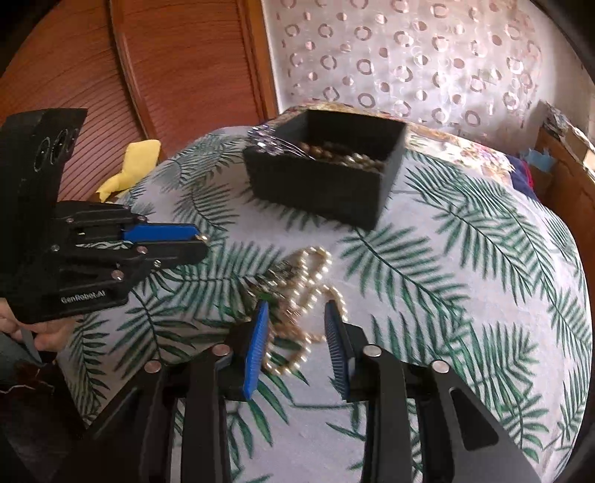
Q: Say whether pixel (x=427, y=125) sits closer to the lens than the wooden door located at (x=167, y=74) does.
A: no
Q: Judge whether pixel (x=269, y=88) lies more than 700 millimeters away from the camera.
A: yes
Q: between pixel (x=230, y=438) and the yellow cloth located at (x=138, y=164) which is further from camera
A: the yellow cloth located at (x=138, y=164)
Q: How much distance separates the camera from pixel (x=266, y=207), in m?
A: 0.219 meters
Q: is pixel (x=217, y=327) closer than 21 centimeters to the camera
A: yes
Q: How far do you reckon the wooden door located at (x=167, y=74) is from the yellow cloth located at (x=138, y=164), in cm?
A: 49.6 centimeters
